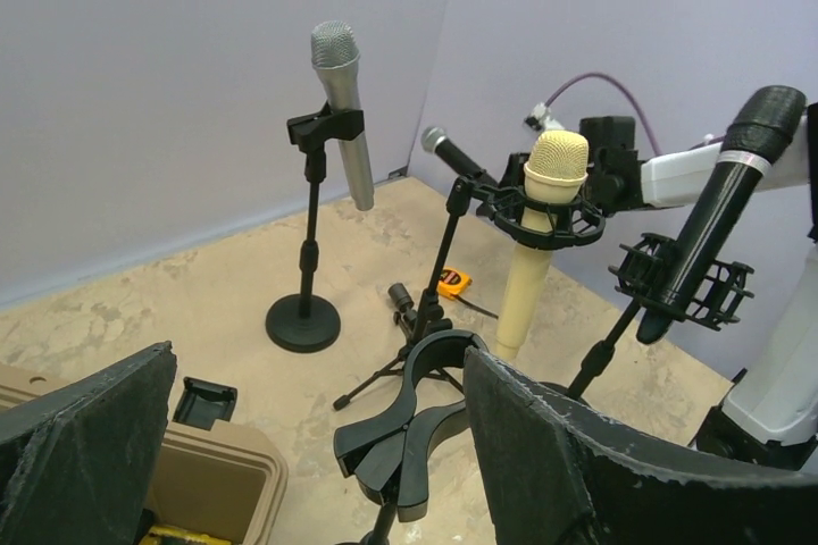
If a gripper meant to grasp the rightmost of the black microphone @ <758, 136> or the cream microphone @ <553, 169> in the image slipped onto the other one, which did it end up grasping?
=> the cream microphone
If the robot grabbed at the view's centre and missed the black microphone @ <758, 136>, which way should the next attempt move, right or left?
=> right
